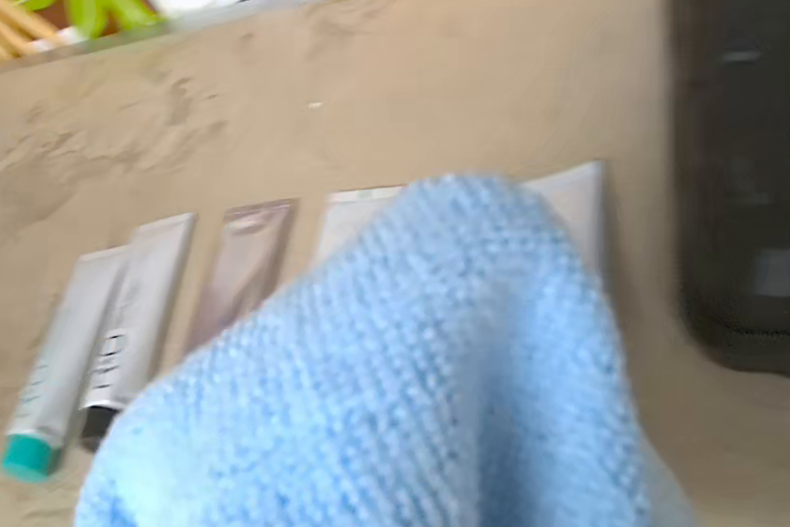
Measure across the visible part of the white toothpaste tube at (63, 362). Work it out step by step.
Physical size ≈ 16.0 cm
Edges: (20, 477), (107, 249)
Apparent size = √((107 - 20)² + (477 - 249)²) = 244 px
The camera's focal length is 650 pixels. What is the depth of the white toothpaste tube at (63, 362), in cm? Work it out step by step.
Distance from the camera = focal length · physical size / apparent size = 650 · 16.0 / 244 = 42.6 cm
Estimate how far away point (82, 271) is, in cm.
47.6
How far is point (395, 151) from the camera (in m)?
0.39
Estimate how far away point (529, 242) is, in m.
0.08
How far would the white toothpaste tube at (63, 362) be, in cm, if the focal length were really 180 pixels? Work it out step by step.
Distance from the camera = focal length · physical size / apparent size = 180 · 16.0 / 244 = 11.8 cm
